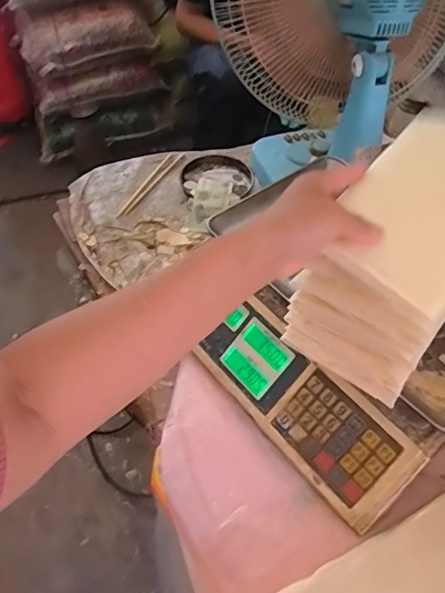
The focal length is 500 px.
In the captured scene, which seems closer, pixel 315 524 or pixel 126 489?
pixel 315 524

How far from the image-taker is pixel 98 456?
1.083 metres

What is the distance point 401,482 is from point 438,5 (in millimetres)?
756

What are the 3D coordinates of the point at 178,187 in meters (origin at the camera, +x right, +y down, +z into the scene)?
(-0.082, -0.205, 0.912)

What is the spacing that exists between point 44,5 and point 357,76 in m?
1.169

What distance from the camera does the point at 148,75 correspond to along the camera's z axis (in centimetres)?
163.5

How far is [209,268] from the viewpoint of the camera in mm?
354

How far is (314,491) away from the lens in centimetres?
50.5

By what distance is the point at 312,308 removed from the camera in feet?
1.508

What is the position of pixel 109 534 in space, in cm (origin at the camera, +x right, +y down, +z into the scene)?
(-21.4, 44.6, 97.3)

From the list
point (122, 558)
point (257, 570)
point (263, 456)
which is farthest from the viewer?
point (122, 558)

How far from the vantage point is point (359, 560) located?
17.33 inches

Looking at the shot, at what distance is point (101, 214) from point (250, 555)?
1.970 ft

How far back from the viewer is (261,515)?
1.599ft

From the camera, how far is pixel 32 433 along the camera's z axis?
0.316 metres

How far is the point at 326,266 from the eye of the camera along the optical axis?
1.388 feet

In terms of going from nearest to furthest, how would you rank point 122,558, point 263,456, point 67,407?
point 67,407 < point 263,456 < point 122,558

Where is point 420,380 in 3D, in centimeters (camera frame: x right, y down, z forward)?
(18.9, 7.8, 48.2)

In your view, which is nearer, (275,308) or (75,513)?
(275,308)

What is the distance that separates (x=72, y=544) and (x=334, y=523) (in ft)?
2.148

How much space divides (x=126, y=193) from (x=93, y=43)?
0.879 m

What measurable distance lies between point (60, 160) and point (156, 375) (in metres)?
1.498

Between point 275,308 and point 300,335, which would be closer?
point 300,335
